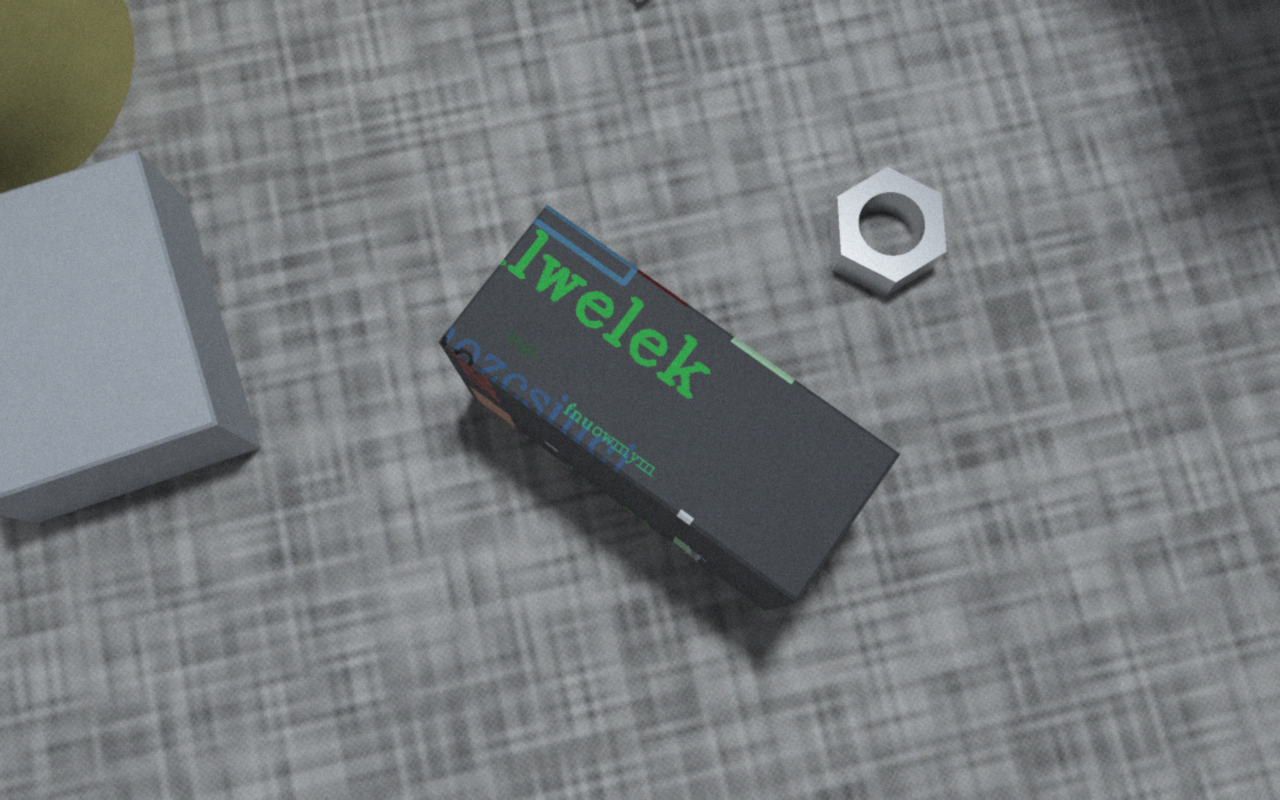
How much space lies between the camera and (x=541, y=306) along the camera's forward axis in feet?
0.826

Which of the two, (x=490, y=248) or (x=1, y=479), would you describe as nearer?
(x=1, y=479)

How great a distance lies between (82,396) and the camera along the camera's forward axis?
0.272 metres

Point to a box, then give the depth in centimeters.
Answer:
(665,411), 24.8 centimeters

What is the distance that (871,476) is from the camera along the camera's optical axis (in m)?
0.246

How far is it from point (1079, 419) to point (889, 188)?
0.244 ft

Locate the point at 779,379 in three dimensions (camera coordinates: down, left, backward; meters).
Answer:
(-0.004, -0.028, -0.249)

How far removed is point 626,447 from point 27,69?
0.535 feet

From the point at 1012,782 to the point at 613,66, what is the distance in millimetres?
204

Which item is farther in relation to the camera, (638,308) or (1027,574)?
(1027,574)

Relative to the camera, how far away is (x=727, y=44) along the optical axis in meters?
0.326

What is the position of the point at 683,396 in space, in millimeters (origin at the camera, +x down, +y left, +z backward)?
(-1, -9, -249)

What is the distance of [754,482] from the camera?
0.245m

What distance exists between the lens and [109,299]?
276mm

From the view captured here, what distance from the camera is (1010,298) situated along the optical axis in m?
0.313

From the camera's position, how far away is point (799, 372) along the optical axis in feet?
1.013

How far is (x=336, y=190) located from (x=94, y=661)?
0.129 meters

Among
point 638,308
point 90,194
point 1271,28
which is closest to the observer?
point 638,308
